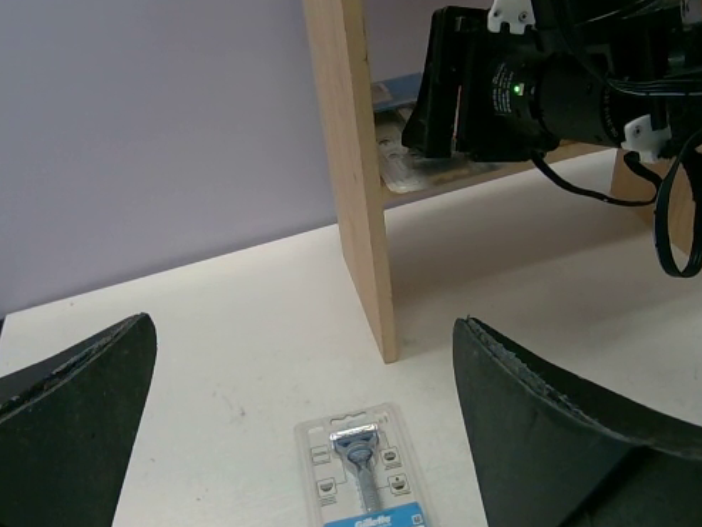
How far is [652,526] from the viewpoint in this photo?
6.1 centimetres

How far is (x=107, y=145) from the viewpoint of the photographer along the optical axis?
0.647 metres

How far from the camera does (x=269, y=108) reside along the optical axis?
681 millimetres

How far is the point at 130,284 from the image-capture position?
0.753 metres

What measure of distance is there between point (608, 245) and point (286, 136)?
16.64 inches

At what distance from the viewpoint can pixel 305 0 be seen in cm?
51.2

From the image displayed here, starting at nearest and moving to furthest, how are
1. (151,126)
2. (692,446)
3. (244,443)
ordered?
(692,446) < (244,443) < (151,126)

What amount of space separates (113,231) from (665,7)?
0.643 meters

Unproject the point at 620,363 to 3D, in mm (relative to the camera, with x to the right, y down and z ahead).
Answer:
(264, 99, 560)

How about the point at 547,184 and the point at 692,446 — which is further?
the point at 547,184

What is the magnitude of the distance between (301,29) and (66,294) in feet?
1.531

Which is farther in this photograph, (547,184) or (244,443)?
(547,184)

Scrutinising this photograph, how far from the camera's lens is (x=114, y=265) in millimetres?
742

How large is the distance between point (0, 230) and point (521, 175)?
714 millimetres

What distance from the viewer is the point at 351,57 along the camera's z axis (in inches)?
15.60

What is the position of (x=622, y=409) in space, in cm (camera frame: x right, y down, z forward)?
(4.1, 2.2, 8.6)

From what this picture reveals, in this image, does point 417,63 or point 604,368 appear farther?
point 417,63

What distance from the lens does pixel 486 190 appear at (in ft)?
2.717

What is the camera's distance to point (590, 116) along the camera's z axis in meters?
0.295

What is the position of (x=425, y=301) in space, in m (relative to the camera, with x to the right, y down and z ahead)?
(0.086, 0.044, 0.664)

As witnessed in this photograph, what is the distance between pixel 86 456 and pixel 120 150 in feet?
2.034

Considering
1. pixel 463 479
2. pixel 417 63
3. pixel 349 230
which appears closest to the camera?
pixel 463 479

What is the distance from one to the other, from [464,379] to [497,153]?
28.1cm
